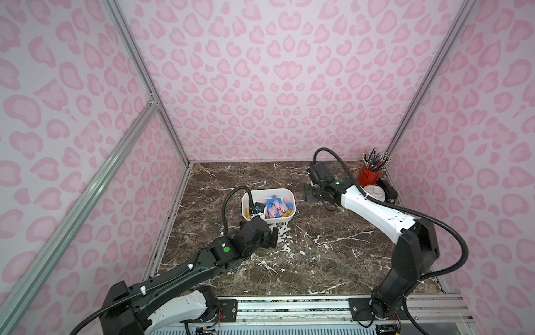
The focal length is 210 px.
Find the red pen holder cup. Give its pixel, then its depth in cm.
(366, 177), 105.5 cm
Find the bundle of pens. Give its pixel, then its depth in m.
(374, 160), 1.047 m
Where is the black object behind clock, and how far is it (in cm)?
(390, 193), 103.1 cm
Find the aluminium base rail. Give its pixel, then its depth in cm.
(420, 310), 76.1 cm
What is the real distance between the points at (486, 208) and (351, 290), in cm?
53.4
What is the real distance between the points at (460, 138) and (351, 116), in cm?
44.6
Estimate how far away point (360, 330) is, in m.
0.714
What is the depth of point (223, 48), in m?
0.835
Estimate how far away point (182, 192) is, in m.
1.114
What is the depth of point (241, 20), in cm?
76.7
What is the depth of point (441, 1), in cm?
71.6
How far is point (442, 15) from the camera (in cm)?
74.3
